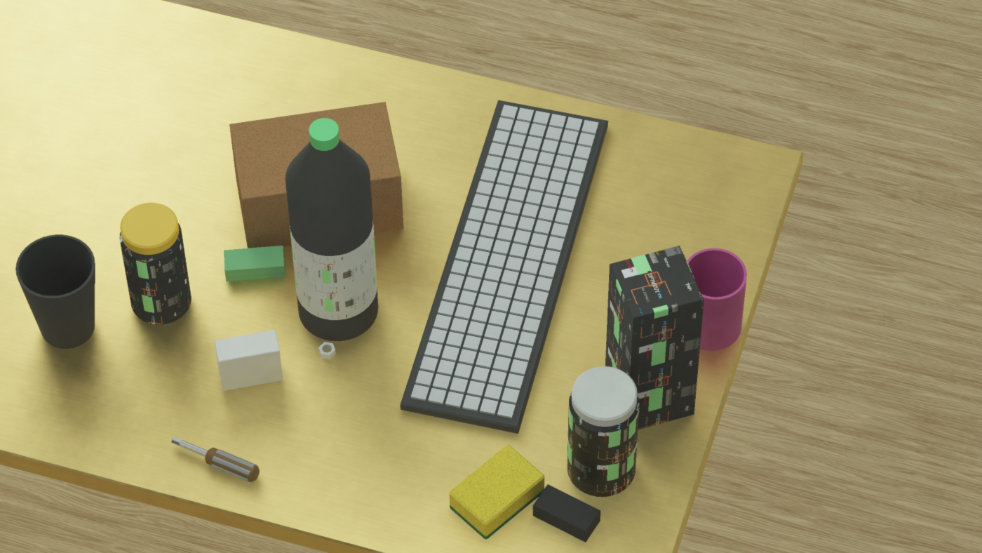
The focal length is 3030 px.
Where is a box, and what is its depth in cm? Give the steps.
Pixel: (248, 360)
Endpoints: (217, 365), (280, 354)
Size in the image = √((280 − 217)² + (365 − 354)²) = 64 px
Physical size ≈ 6.8 cm
Distance = focal length × physical size ÷ size in the image = 3030 × 6.8 ÷ 64 = 321.9 cm
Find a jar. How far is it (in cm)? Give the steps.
Pixel: (155, 263)
Endpoints: (124, 268), (185, 258)
Size in the image = √((185 − 124)² + (268 − 258)²) = 62 px
Physical size ≈ 6.6 cm
Distance = focal length × physical size ÷ size in the image = 3030 × 6.6 ÷ 62 = 322.5 cm
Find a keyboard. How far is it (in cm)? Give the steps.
Pixel: (505, 267)
Endpoints: (450, 249), (562, 282)
Size in the image = √((562 − 450)² + (282 − 249)²) = 117 px
Physical size ≈ 13.1 cm
Distance = focal length × physical size ÷ size in the image = 3030 × 13.1 ÷ 117 = 339.3 cm
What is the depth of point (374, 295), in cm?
327.8
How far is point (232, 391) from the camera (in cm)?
325.8
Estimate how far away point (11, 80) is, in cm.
351.9
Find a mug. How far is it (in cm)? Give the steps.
Pixel: (720, 295)
Endpoints: (714, 248), (728, 345)
Size in the image = √((728 − 714)² + (345 − 248)²) = 98 px
Physical size ≈ 10.9 cm
Distance = focal length × physical size ÷ size in the image = 3030 × 10.9 ÷ 98 = 337.0 cm
